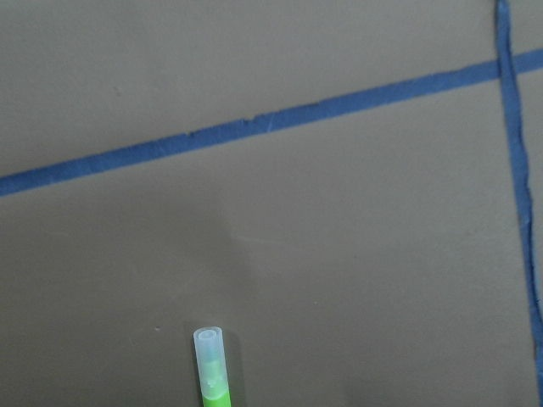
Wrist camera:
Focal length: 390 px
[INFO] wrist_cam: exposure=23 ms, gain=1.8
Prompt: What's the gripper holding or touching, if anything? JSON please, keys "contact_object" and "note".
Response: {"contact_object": null, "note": "no contact can be seen, and the gripper itself can't be made out"}

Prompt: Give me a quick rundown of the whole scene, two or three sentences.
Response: The view shows a plain grey-brown surface with a strip of blue tape running across it and another blue strip running down the right side. At the bottom edge there's a slim, pen-like object, bright green with a translucent whitish end, partly cut off by the frame. The rest of the surface is mostly bare.

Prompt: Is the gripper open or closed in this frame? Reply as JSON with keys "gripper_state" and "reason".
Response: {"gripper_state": "unknown", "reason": "no gripper fingers or jaws can be made out in view"}

Prompt: how far away is the green pen at <213, 368> from the camera in this shot
[m]
Response: It's roughly 0.229 meters from the lens.

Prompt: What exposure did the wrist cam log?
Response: 23 ms

